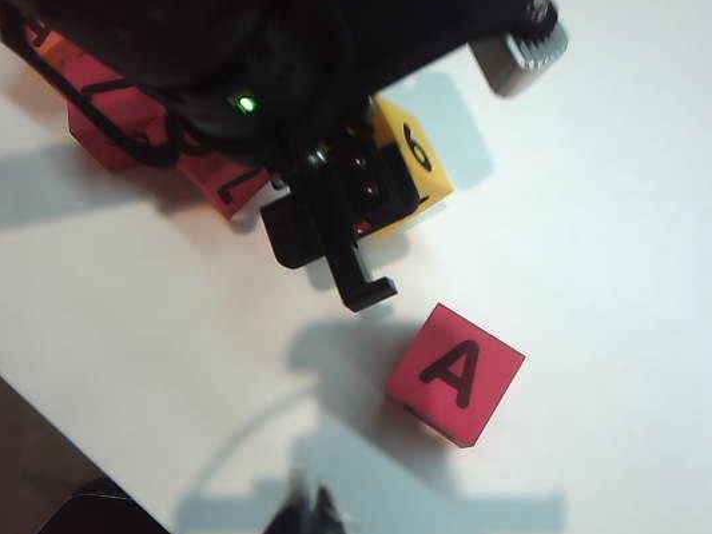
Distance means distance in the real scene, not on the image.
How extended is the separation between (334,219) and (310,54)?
53mm

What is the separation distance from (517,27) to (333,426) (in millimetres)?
231

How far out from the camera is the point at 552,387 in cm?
33.8

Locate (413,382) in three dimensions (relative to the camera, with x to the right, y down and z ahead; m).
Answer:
(0.028, 0.056, 0.294)

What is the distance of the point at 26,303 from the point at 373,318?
20.8cm

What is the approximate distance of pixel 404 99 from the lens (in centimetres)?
39.8

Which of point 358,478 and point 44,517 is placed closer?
point 358,478

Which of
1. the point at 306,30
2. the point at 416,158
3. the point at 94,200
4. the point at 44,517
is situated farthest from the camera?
the point at 44,517

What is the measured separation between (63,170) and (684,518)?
41.5 centimetres

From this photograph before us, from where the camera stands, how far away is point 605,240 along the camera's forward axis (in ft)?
1.19

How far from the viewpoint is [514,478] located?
0.33 metres

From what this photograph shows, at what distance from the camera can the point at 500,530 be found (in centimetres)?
31.8

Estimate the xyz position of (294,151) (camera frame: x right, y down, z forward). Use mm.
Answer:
(-21, -39, 204)

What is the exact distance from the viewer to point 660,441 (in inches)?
12.87

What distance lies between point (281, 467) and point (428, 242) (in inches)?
6.08

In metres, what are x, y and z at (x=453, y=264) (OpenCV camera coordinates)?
(0.059, -0.001, 0.363)

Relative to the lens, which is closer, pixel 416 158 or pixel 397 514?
pixel 416 158

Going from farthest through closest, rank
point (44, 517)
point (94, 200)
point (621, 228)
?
1. point (44, 517)
2. point (94, 200)
3. point (621, 228)

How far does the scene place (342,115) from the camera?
0.20 metres

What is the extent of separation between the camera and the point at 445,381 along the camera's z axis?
294 millimetres

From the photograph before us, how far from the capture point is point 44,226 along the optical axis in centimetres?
38.4

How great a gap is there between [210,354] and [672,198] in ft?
0.96

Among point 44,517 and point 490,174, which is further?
point 44,517
